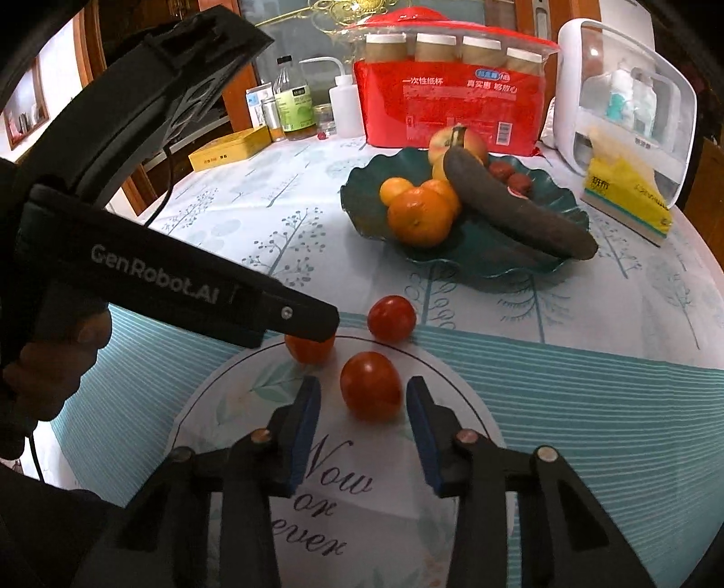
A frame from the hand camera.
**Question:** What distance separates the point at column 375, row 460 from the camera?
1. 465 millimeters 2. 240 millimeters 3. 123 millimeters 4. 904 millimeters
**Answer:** 3

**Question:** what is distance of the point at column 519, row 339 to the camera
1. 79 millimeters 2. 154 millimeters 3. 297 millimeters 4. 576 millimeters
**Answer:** 2

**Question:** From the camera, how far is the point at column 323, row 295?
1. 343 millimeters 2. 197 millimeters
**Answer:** 2

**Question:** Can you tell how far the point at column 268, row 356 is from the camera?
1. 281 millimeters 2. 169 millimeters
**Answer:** 2

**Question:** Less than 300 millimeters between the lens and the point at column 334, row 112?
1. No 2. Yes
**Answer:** 1

